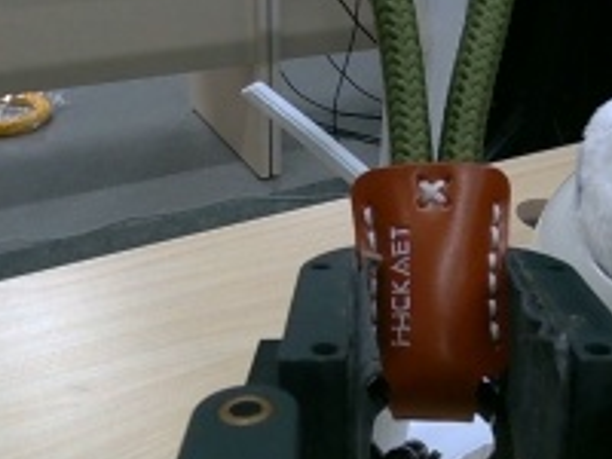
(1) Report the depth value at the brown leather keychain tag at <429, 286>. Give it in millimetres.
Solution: 96 millimetres from the camera.
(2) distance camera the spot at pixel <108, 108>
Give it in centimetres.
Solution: Maybe 204.5 centimetres.
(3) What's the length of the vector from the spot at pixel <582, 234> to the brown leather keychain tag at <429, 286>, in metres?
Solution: Roughly 0.188 metres.
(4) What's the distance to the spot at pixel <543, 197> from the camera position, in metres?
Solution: Roughly 0.481 metres.
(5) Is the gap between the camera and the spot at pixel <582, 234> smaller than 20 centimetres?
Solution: No.
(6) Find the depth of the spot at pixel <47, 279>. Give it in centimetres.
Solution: The spot at pixel <47, 279> sits about 38.8 centimetres away.
